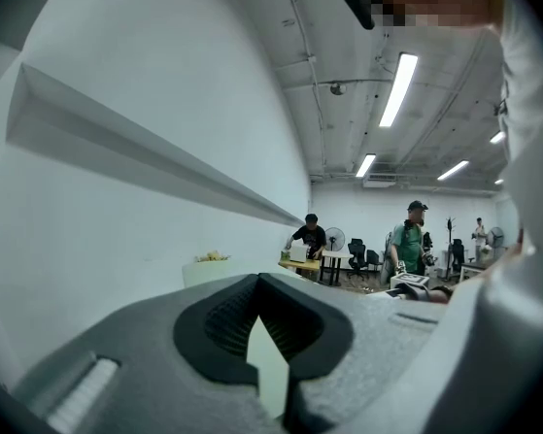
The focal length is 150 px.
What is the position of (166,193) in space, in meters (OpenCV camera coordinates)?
(-0.468, -0.100, 0.559)

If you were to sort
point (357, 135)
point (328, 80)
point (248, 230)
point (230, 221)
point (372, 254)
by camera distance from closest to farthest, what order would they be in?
point (230, 221) → point (248, 230) → point (328, 80) → point (357, 135) → point (372, 254)

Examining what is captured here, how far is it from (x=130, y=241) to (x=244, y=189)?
73.2 centimetres

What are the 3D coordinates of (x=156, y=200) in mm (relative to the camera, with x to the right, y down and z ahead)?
(-486, -64, 518)

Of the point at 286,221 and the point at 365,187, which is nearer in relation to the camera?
the point at 286,221

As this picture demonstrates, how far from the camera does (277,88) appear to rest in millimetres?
1448

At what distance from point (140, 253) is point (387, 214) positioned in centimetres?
660.4

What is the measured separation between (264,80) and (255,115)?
1.809ft

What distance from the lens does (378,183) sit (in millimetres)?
4574

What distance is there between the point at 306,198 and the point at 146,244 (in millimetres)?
3920

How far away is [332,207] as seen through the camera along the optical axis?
5.285 m

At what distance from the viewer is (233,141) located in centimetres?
74.3

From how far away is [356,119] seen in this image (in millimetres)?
2369

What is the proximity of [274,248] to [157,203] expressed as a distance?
1.709 metres

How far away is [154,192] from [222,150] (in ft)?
1.235

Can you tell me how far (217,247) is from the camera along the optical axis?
3.038ft

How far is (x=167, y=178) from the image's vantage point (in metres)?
0.554

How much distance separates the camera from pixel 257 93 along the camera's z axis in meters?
0.975

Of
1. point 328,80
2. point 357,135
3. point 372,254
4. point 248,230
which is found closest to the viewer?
point 248,230

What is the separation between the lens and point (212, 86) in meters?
0.523

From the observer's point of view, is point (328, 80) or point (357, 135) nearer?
point (328, 80)

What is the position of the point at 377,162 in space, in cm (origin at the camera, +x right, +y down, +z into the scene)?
(347.0, -170.2, 406.8)
